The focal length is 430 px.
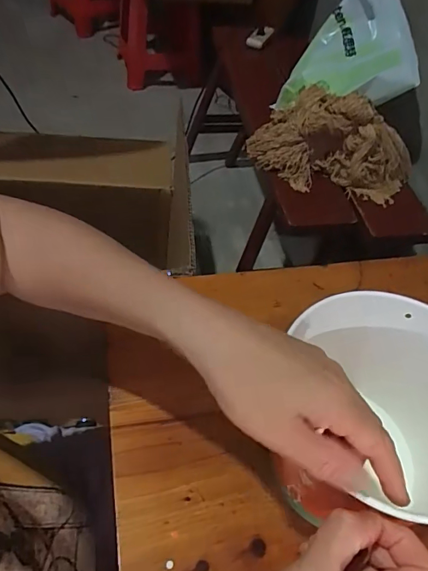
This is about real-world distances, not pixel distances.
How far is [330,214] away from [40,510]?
0.779m

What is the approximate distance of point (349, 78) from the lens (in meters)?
1.034

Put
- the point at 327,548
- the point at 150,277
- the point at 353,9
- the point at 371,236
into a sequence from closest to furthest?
the point at 327,548
the point at 150,277
the point at 371,236
the point at 353,9

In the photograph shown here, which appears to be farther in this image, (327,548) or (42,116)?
(42,116)

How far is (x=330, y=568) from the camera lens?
0.229m

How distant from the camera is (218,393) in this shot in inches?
9.33

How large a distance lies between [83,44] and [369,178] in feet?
6.601

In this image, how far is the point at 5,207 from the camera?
0.337 meters

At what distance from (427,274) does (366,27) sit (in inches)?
30.01

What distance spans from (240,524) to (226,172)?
1.560 m

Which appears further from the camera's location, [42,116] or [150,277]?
[42,116]

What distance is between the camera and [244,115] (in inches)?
83.29

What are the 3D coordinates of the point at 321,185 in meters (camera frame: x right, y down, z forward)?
(0.251, -0.233, 1.009)

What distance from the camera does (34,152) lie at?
104.6 cm

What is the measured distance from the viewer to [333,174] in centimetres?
99.2

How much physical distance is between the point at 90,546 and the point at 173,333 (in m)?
0.248

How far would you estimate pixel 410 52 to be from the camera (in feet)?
3.105

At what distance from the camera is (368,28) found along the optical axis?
102.8cm

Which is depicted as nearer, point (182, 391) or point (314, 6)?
point (182, 391)

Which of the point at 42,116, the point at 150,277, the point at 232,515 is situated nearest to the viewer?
the point at 150,277

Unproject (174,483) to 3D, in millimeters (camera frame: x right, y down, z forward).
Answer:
(-34, 168, 369)

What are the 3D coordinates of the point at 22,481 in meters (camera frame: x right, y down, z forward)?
(-0.136, 0.139, 0.308)

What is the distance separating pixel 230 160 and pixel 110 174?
901 millimetres
